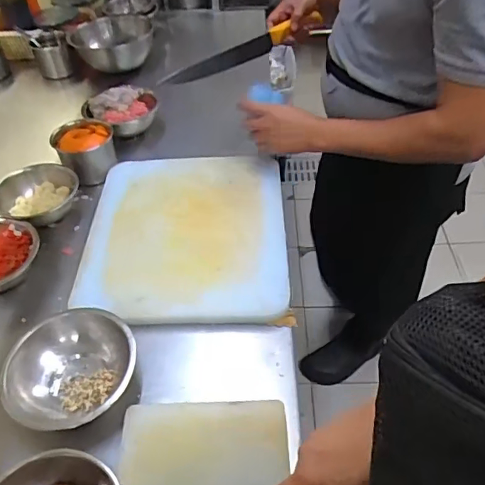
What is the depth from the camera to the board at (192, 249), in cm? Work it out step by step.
Opposite edges: (69, 295), (290, 295)
Actual span parallel to the image plane ≈ 39.1 cm
Apparent span = 290 − 69 = 221 px
Focal length ≈ 490 px
Depth = focal length × actual span / apparent span = 490 × 39.1 / 221 = 86.7 cm
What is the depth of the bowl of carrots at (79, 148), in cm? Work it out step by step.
Opposite edges: (83, 118), (83, 185)
Actual span parallel to the image plane ≈ 13.7 cm
Apparent span = 185 − 118 = 67 px
Depth = focal length × actual span / apparent span = 490 × 13.7 / 67 = 100.2 cm
